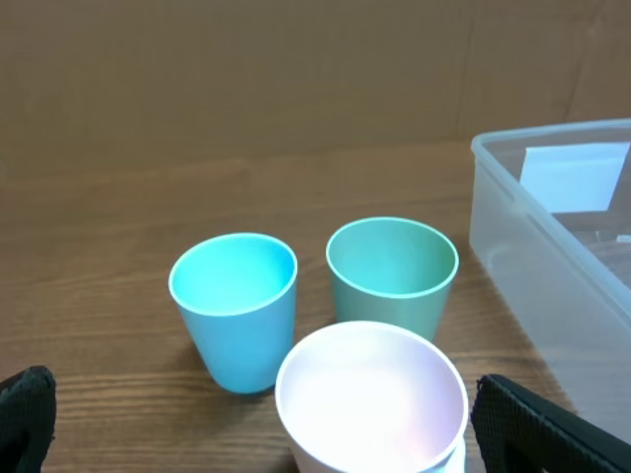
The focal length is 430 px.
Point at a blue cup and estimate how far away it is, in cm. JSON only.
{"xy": [233, 275], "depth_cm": 29.0}
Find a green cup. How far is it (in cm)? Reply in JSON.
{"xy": [393, 260], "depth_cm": 29.4}
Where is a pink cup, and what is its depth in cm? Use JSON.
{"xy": [370, 388], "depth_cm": 21.9}
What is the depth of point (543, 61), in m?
0.531
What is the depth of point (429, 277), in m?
0.275
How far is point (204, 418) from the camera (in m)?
0.266
